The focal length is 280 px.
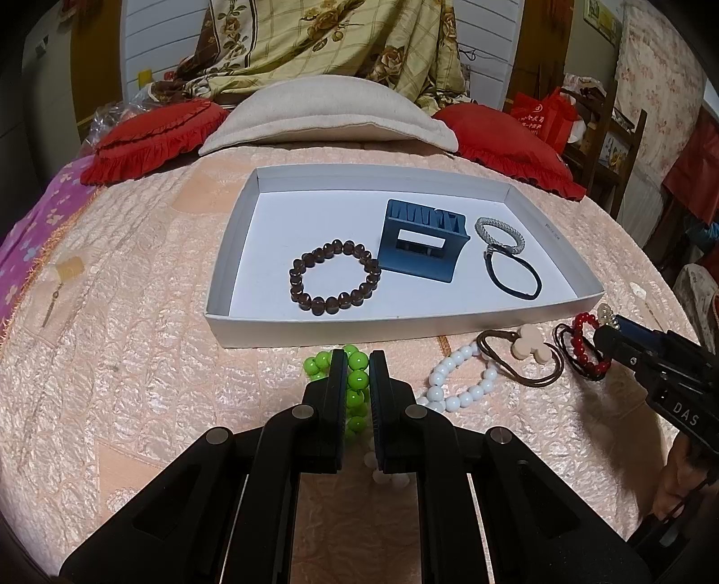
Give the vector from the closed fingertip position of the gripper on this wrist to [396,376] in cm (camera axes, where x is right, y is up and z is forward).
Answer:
(2.5, -1.4, 2.9)

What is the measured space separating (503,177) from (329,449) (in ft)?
1.723

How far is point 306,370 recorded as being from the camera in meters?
0.142

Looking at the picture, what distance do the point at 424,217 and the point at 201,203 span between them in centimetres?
24.3

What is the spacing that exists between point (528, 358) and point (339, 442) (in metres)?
0.171

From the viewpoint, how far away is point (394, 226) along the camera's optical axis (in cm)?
19.4

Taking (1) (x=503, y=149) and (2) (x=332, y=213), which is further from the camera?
(1) (x=503, y=149)

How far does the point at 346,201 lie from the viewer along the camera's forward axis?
287 millimetres

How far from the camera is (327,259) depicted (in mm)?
221

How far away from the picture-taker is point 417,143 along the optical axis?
17.53 inches

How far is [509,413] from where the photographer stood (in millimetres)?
144

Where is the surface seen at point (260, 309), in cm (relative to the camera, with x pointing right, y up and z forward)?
(-6.5, -1.0, 18.3)

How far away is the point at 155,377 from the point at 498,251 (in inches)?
12.27

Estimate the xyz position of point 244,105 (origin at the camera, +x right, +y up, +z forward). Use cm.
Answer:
(-19.1, 32.6, 36.7)

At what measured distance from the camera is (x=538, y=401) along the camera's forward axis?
150mm

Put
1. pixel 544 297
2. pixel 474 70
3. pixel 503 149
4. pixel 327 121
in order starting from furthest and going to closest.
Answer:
1. pixel 474 70
2. pixel 503 149
3. pixel 327 121
4. pixel 544 297

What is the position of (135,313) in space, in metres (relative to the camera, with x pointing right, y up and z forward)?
(-0.172, -0.015, 0.166)

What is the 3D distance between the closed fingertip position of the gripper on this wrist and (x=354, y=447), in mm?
44

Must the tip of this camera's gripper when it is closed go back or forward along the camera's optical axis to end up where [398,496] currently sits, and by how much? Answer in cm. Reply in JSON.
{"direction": "back", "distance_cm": 1.9}

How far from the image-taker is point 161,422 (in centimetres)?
12.0

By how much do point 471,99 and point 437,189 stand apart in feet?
3.030

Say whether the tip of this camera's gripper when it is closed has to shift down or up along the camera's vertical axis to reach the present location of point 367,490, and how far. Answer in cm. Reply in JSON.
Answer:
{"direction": "down", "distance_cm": 6.3}

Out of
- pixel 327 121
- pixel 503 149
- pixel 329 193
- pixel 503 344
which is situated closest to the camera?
pixel 503 344

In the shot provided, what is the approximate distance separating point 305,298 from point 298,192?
16.5 cm

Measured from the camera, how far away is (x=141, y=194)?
0.292 meters

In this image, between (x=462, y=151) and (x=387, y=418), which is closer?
(x=387, y=418)

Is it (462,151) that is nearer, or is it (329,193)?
(329,193)
